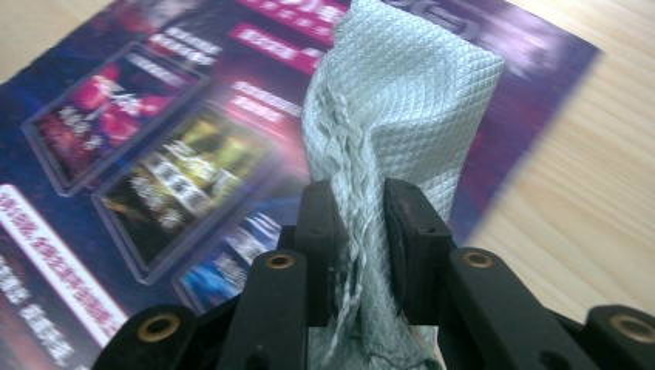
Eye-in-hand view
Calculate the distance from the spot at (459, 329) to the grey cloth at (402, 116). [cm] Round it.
Approx. 6 centimetres.
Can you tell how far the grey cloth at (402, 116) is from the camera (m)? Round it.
Approx. 0.09 metres.
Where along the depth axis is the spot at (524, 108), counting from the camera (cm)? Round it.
Approx. 14 centimetres.
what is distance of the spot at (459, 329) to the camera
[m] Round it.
Approx. 0.06 metres.
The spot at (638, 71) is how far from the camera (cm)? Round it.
Approx. 15 centimetres.
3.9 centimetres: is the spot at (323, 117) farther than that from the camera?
Yes.
